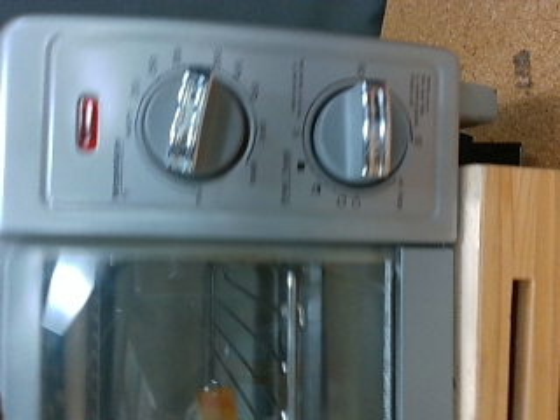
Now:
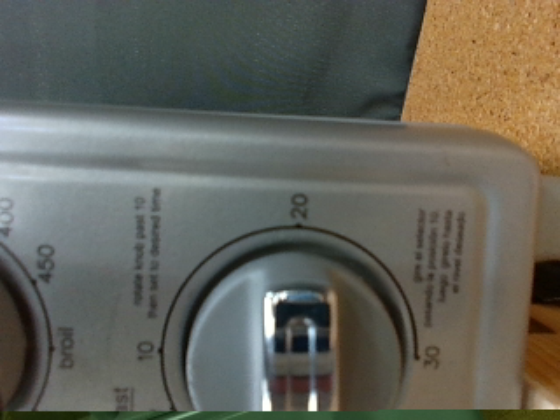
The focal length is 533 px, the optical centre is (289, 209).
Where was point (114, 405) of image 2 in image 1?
[283, 158]
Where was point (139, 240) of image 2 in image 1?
[294, 81]
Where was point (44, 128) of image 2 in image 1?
[254, 32]
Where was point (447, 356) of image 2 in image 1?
[424, 140]
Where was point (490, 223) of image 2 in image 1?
[440, 81]
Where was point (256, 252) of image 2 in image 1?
[343, 89]
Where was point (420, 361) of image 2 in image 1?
[413, 141]
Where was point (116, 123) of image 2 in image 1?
[283, 32]
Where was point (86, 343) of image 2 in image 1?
[271, 127]
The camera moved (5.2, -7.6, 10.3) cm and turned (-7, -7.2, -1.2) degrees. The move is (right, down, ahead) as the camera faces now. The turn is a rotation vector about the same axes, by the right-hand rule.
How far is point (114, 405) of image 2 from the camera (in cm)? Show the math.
Same point in image 1: (283, 158)
Lens distortion: small
Corrected for the turn = (283, 158) rotated by (7, 7.2, 1.2) degrees = (353, 91)
Disparity in y = 91 − 405 = -314 px
Pixels from centre = 91 − 209 = -118 px
Depth = (focal length × move down − pixels from centre × move ahead) ÷ disparity = (533 × (-7.6) − (-118) × 10.3) ÷ (-314) = (-4050.8 − (-1215.4)) ÷ (-314) = -2835.4 ÷ (-314) = 9.0 cm
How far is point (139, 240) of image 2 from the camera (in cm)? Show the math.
Same point in image 1: (294, 81)
Lens distortion: small
Corrected for the turn = (294, 81) rotated by (7, 7.2, 1.2) degrees = (367, 9)
Disparity in y = 9 − 240 = -231 px
Pixels from centre = 9 − 209 = -200 px
Depth = (focal length × move down − pixels from centre × move ahead) ÷ disparity = (533 × (-7.6) − (-200) × 10.3) ÷ (-231) = (-4050.8 − (-2060)) ÷ (-231) = -1990.8 ÷ (-231) = 8.6 cm
